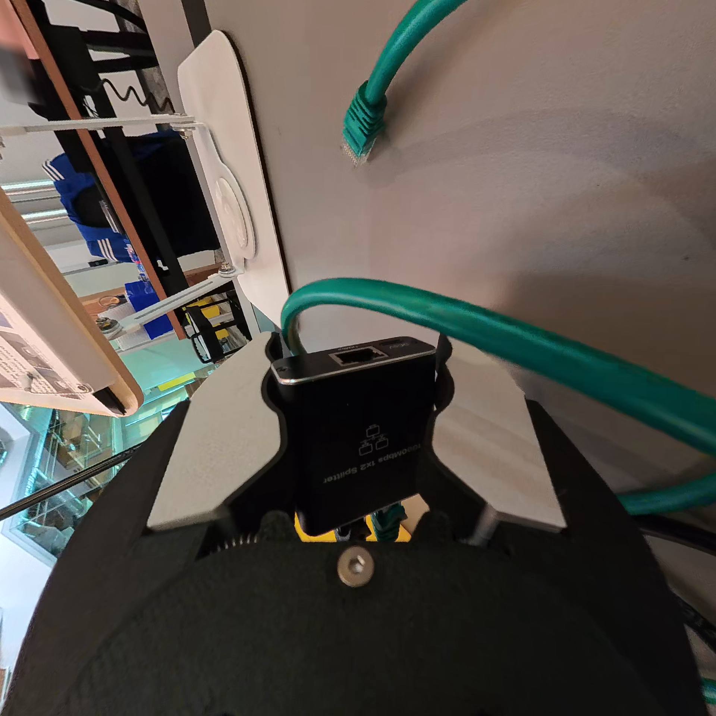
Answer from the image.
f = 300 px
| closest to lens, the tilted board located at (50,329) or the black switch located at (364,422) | black switch |
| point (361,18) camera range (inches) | 4.4 |
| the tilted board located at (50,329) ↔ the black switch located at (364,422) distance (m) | 0.250 |
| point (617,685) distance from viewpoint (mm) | 38 |
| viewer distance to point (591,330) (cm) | 9.2 |
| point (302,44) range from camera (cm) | 14.0 |
